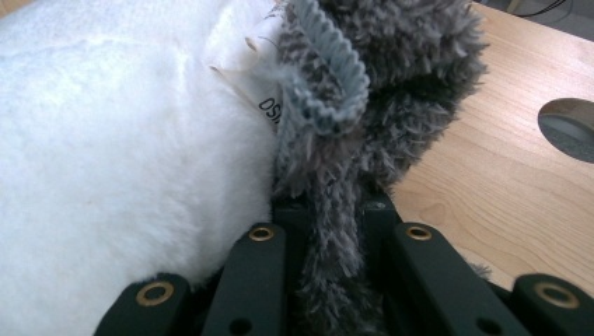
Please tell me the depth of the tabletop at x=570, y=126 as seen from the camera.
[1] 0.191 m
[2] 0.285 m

[1] 0.191 m

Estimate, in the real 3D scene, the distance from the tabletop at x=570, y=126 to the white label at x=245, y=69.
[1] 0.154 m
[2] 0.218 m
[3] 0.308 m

[2] 0.218 m

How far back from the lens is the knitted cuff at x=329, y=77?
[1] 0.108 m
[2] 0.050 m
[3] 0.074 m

[3] 0.074 m

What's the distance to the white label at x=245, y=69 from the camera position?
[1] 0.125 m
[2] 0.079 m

[2] 0.079 m

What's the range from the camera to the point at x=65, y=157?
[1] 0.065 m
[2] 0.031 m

[1] 0.065 m

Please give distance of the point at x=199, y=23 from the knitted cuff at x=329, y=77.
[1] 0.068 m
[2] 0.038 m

[2] 0.038 m

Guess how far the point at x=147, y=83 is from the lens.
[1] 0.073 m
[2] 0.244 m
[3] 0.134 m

[1] 0.073 m

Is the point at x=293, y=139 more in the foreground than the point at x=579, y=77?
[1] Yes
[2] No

[1] Yes

